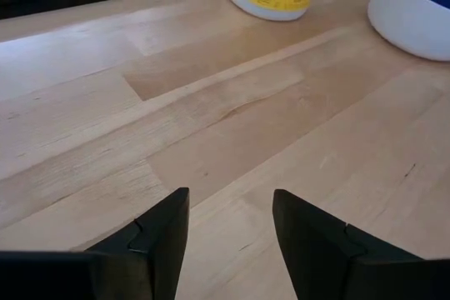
Input: Tell me how far into the scene the white bowl at (426, 28) sits, measured from the camera. (in centimeters) Reply in plain English.
Output: 29.4 centimeters or so.
Input: Point the gripper at the white bowl at (426, 28): going by the camera picture, up or down? Reply in plain English.
Output: That's a move up.
Input: What's the sideways correction so the jaws line up with the white bowl at (426, 28), in centimeters? Reply in plain English.
Output: Roughly 23.2 centimeters right.
